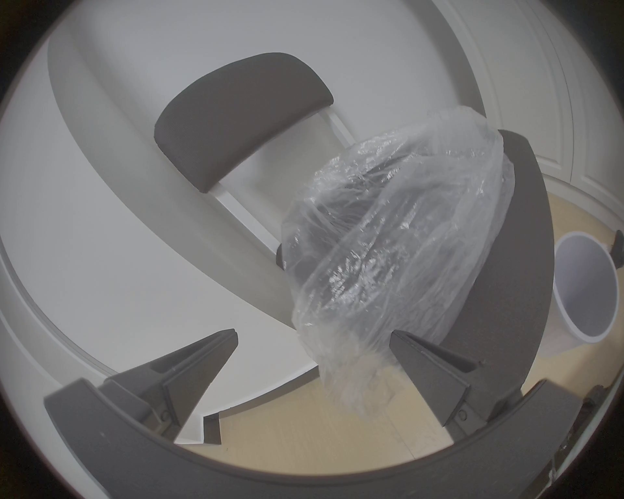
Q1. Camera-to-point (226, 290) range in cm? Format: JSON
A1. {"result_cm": 26.5}

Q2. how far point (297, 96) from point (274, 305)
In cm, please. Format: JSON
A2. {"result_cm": 46.4}

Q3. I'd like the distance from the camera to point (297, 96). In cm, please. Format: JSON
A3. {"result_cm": 28.1}

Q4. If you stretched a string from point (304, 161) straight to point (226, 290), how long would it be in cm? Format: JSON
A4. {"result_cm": 41.8}

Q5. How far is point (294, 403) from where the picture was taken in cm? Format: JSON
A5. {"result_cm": 48.1}

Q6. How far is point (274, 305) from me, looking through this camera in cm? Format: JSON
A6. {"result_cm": 36.7}

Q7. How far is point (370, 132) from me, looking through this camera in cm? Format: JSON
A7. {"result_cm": 49.7}

